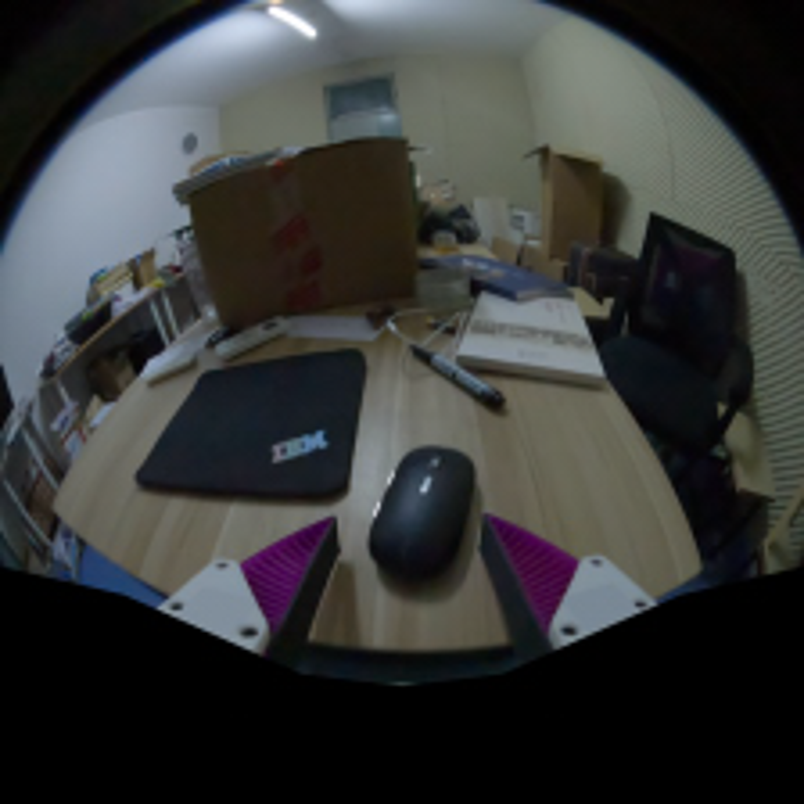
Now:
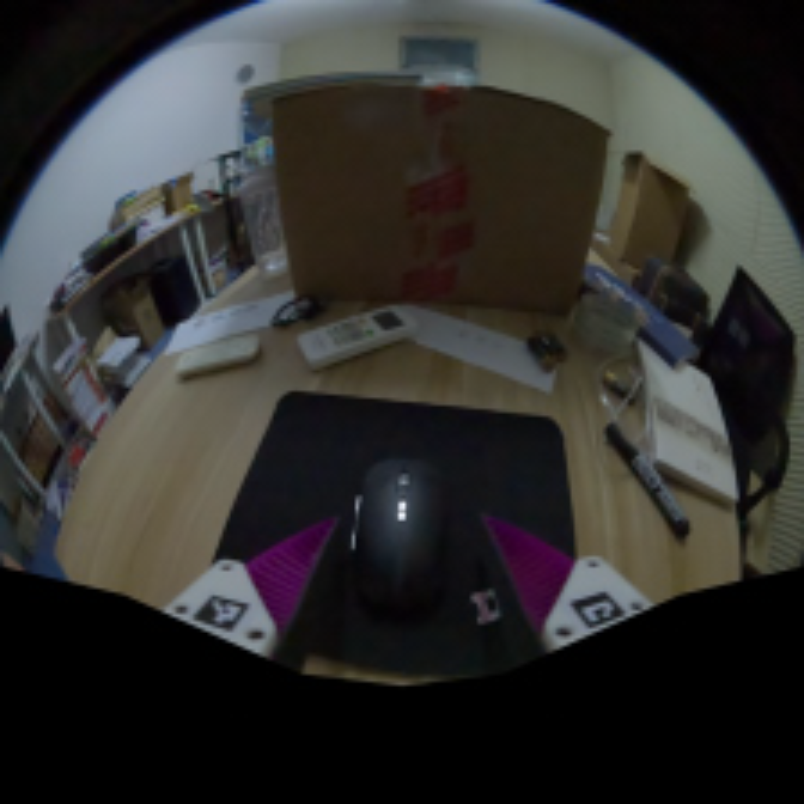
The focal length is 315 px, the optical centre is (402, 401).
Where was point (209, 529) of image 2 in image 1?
[150, 446]
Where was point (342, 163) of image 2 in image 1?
[232, 230]
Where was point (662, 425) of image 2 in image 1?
[475, 334]
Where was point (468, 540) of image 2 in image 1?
[279, 417]
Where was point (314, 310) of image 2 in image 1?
[230, 332]
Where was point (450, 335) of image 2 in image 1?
[313, 326]
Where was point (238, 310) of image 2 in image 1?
[187, 343]
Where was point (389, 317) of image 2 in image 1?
[271, 324]
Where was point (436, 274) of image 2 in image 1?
[305, 290]
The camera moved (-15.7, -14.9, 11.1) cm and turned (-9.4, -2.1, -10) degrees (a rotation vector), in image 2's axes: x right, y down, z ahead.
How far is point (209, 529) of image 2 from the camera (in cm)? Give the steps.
Same point in image 1: (150, 446)
Lens distortion: too large to triangulate
Depth by eye ≈ 19.7 cm
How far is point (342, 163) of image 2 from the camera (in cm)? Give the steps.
Same point in image 1: (232, 230)
Lens distortion: too large to triangulate
Depth by eye ≈ 27.2 cm
